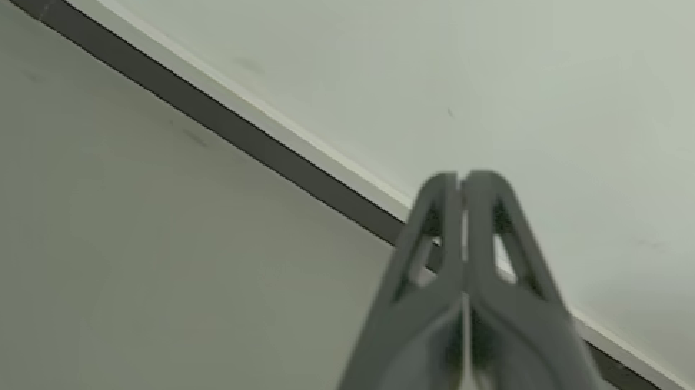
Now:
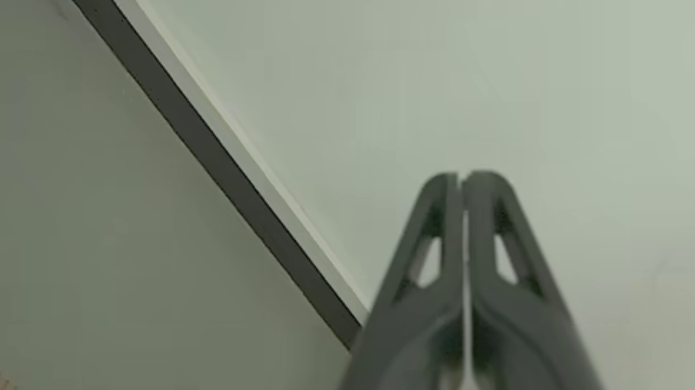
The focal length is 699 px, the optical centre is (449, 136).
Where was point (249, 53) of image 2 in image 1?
[360, 110]
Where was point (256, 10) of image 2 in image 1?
[351, 69]
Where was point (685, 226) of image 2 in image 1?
out of view
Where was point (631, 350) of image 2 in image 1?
out of view
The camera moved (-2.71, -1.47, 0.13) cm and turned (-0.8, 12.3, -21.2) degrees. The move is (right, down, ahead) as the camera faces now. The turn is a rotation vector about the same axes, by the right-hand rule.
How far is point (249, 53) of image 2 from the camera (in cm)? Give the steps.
In image 1: (360, 110)
Lens distortion: small
With the camera's turn undone = (360, 110) rotated by (0.8, -12.3, 21.2) degrees = (223, 38)
Shift in x = 223 - 249 = -26 px
Pixels from centre = 223 - 449 = -226 px
Depth = (focal length * move right - pixels from centre * move ahead) / shift = (699 * (-2.71) - (-226) * 0.13) / (-26) = (-1894.29 - (-29.38)) / (-26) = -1864.91 / (-26) = 71.7 cm
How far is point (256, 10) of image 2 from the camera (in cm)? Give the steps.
In image 1: (351, 69)
Lens distortion: small
With the camera's turn undone = (351, 69) rotated by (0.8, -12.3, 21.2) degrees = (229, -5)
Shift in x = 229 - 256 = -27 px
Pixels from centre = 229 - 449 = -220 px
Depth = (focal length * move right - pixels from centre * move ahead) / shift = (699 * (-2.71) - (-220) * 0.13) / (-27) = (-1894.29 - (-28.6)) / (-27) = -1865.69 / (-27) = 69.1 cm
